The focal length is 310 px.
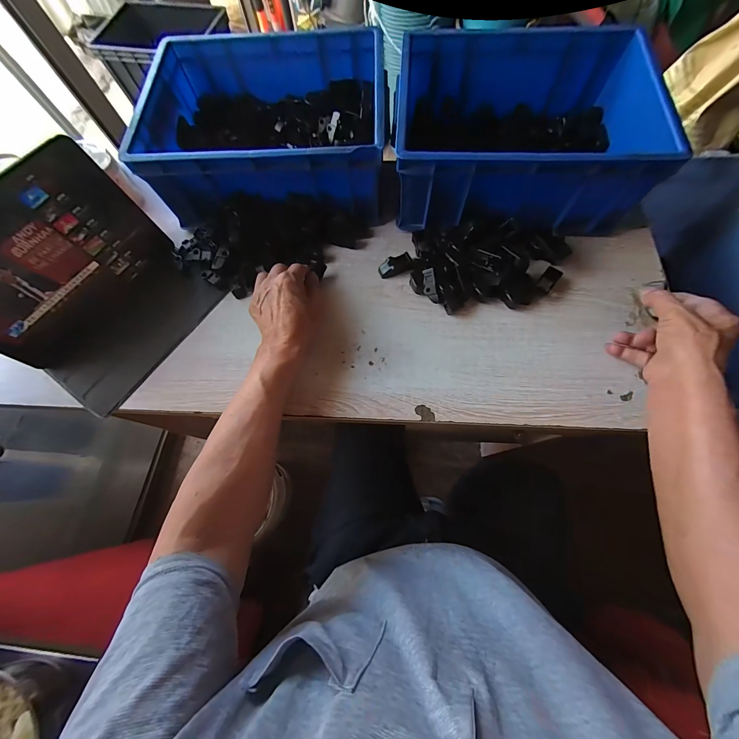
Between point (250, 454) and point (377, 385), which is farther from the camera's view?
point (377, 385)

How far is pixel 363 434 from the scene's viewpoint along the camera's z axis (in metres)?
0.643

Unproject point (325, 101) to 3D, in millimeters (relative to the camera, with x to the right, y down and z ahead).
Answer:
(-76, -460, 536)

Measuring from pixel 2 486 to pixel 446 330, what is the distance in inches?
44.00

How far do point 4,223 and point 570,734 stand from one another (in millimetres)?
694

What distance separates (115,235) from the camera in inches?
17.28

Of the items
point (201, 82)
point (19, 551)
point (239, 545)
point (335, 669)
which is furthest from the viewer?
point (19, 551)

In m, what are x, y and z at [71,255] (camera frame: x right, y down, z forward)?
(-0.393, -0.150, 0.412)

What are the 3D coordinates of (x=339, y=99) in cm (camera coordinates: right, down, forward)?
(-5.1, -46.7, 53.9)

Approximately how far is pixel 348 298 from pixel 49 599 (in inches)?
33.90

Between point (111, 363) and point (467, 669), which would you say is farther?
point (111, 363)

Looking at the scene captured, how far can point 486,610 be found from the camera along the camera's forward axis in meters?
0.297

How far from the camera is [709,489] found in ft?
0.868

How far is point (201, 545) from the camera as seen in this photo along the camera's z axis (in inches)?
11.35

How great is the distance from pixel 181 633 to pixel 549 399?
0.431m

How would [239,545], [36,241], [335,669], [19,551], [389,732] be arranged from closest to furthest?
[389,732] < [335,669] < [239,545] < [36,241] < [19,551]

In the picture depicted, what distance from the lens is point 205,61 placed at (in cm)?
49.9

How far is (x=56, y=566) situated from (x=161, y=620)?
68.6cm

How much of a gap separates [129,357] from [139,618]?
337 millimetres

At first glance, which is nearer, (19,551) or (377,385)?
(377,385)

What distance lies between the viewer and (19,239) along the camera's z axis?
1.211 feet

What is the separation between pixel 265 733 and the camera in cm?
19.4

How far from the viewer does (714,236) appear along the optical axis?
2.239 ft
